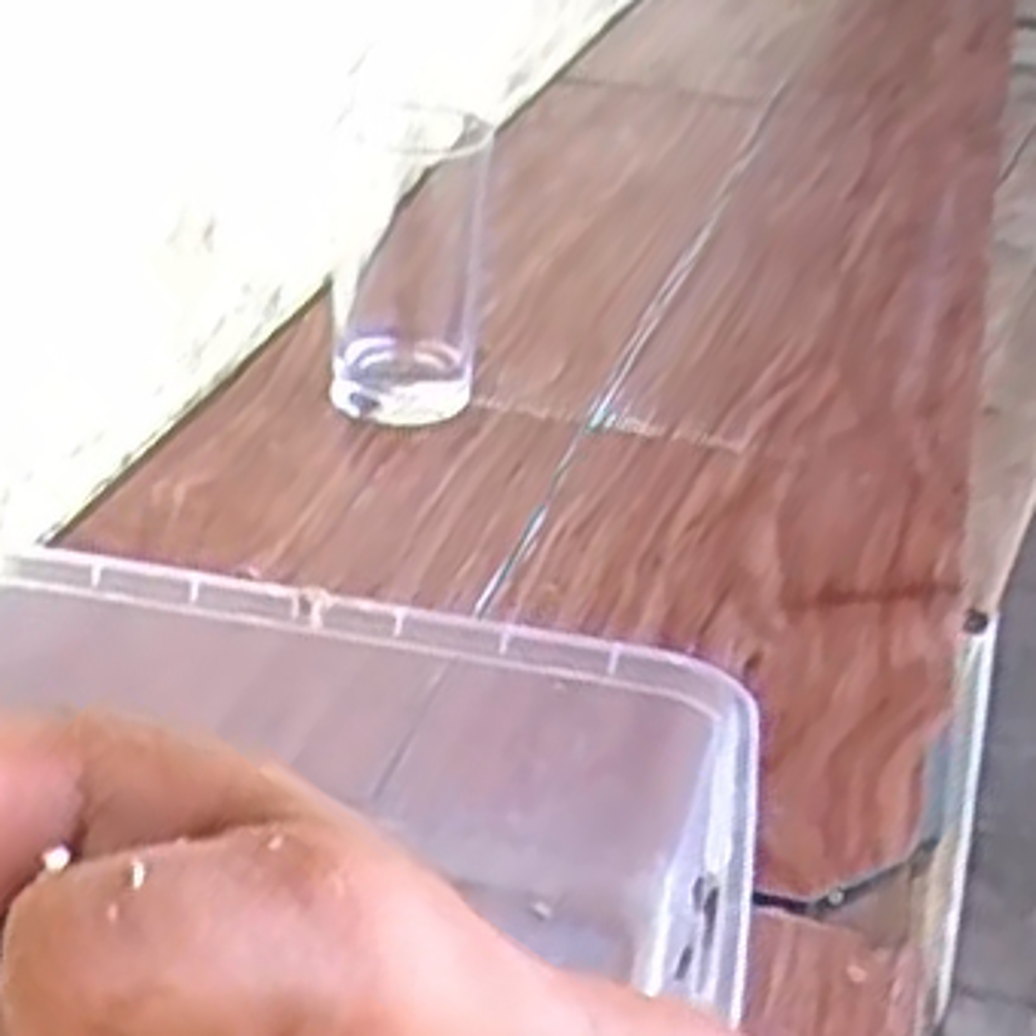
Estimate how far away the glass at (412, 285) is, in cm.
78.7
